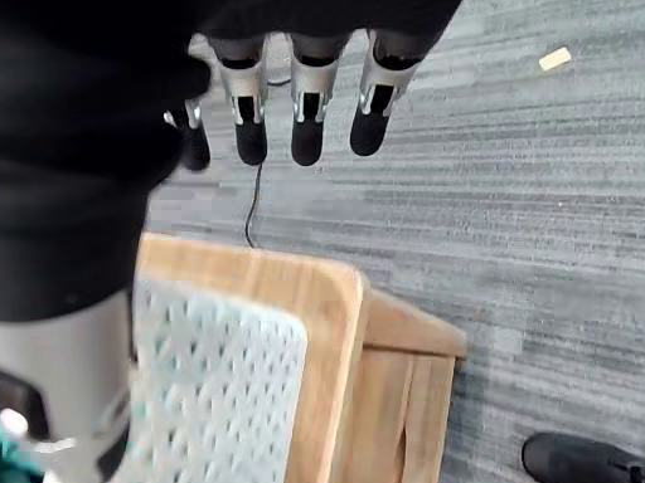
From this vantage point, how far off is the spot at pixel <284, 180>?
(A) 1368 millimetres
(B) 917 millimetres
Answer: B
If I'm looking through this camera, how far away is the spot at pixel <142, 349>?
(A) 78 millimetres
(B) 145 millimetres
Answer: B
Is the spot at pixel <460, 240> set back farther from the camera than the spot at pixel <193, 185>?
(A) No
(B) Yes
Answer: A
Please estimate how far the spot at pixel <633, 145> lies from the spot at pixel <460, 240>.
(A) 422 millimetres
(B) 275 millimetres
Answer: B
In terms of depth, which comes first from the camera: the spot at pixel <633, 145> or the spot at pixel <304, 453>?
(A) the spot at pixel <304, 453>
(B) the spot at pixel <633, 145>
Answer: A
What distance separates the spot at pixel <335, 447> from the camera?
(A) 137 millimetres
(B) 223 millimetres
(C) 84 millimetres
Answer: B
